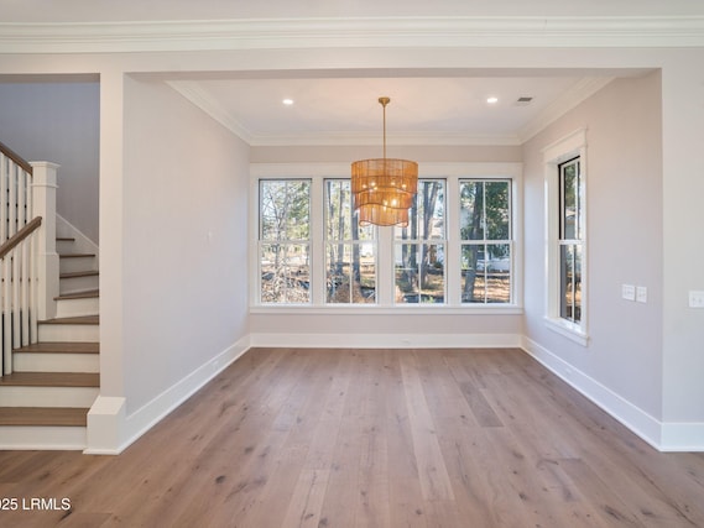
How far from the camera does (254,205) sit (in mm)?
5398

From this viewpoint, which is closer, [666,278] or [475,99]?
[666,278]

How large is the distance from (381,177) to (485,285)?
2687 millimetres

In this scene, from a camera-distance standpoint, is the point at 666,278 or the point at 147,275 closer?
the point at 666,278

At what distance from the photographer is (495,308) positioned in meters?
5.22

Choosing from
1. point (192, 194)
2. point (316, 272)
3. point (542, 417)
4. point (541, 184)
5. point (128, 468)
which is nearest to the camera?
point (128, 468)

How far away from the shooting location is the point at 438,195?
211 inches

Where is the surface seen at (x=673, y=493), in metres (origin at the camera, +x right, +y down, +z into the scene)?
(1.84, 1.32, 2.06)

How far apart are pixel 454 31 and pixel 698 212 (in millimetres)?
2116

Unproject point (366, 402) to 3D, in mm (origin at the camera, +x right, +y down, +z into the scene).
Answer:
(141, 1262, 3409)

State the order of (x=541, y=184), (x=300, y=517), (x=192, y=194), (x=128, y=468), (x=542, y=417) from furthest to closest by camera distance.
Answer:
(x=541, y=184)
(x=192, y=194)
(x=542, y=417)
(x=128, y=468)
(x=300, y=517)

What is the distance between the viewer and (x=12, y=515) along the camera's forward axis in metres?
2.06

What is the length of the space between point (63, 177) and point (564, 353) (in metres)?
6.11

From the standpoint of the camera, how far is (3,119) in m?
4.68

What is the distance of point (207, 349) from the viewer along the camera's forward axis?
4070mm

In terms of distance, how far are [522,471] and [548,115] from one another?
3.72 m

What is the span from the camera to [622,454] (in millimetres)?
2472

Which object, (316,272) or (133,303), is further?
(316,272)

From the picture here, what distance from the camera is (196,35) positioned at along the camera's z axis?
2.70 m

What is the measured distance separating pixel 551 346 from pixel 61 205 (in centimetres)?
605

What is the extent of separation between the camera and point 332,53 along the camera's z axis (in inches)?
104

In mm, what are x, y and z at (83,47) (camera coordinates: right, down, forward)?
(-1921, -1555, 2781)

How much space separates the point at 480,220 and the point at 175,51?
4.16m
